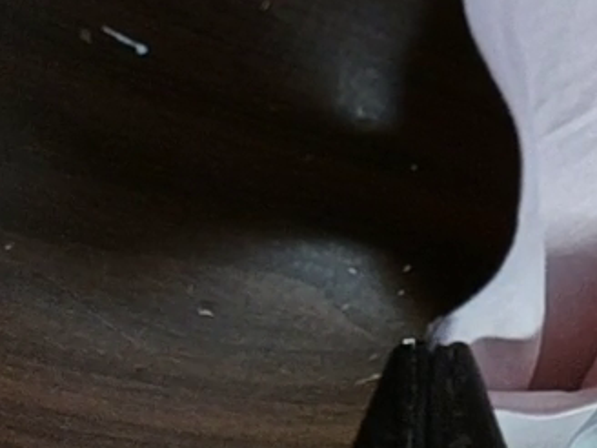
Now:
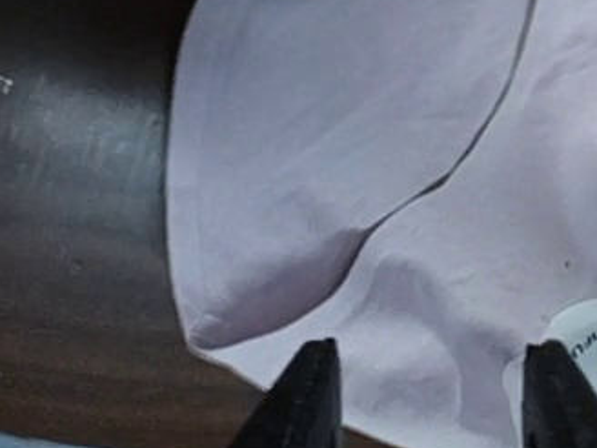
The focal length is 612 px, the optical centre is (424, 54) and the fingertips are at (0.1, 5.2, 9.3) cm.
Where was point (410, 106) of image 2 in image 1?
out of view
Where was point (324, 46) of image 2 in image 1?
out of view
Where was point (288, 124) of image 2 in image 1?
[542, 97]
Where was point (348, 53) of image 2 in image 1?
out of view
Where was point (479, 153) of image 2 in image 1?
out of view
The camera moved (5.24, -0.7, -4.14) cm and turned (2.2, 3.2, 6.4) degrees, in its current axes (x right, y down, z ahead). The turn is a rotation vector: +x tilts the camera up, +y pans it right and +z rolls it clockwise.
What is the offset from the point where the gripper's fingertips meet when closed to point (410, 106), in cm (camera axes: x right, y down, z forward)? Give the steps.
Same point in image 1: out of view, so can't triangulate
Depth by eye ≈ 16.8 cm
Right of the camera = (x − centre x) × depth ÷ focal length = (410 − 424) × 16.8 ÷ 612 = -0.4 cm
Down from the camera = (y − centre y) × depth ÷ focal length = (106 − 54) × 16.8 ÷ 612 = 1.4 cm
Offset = (right, down, depth) − fingertips = (-0.4, 1.4, 16.8) − (0.1, 5.2, 9.3) = (-0.5, -3.8, 7.5) cm
Between the fingers? no
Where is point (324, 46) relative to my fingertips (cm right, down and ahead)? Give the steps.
Same point in image 1: out of view, so can't triangulate
Depth by eye ≈ 15.3 cm
Right of the camera = (x − centre x) × depth ÷ focal length = (324 − 424) × 15.3 ÷ 612 = -2.5 cm
Down from the camera = (y − centre y) × depth ÷ focal length = (46 − 54) × 15.3 ÷ 612 = -0.2 cm
Offset = (right, down, depth) − fingertips = (-2.5, -0.2, 15.3) − (0.1, 5.2, 9.3) = (-2.6, -5.4, 6.0) cm
Between the fingers? no
